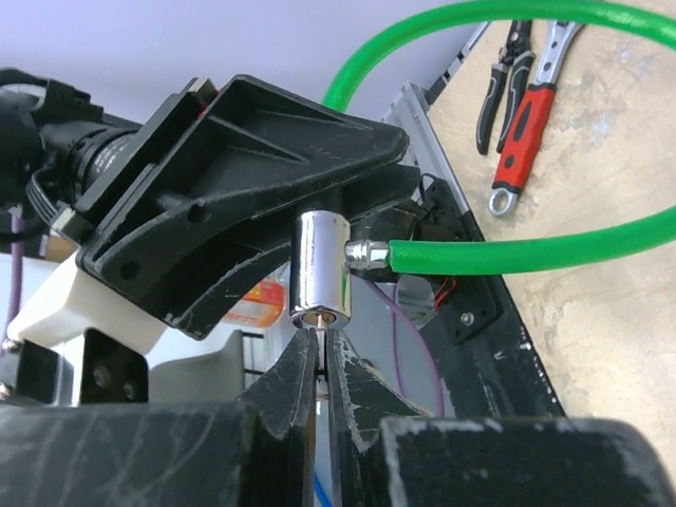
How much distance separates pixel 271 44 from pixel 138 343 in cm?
51.5

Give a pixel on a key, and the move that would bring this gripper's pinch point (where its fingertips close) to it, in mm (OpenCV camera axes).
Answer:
[321,330], offset (0, -6, -13)

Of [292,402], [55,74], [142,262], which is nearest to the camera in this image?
[292,402]

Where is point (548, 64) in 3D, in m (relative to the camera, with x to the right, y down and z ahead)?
(0.203, -0.182, 0.446)

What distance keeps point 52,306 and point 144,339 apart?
1.68 inches

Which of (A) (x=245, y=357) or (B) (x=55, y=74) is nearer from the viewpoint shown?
(B) (x=55, y=74)

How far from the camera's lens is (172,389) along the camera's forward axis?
8.253 feet

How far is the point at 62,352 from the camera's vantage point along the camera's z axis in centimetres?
17.6

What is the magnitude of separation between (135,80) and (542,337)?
0.588 metres

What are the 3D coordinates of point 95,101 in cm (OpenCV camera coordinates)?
(-33.9, -21.2, 63.2)

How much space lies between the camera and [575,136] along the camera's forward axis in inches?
16.33

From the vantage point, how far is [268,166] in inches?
7.10

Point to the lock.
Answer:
(321, 269)

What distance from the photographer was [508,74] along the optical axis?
0.504 m

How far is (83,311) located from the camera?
17.9 cm

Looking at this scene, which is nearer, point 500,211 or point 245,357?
point 500,211

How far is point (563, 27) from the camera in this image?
1.433ft

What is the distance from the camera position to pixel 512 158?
0.457 meters

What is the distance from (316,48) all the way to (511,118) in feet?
0.950
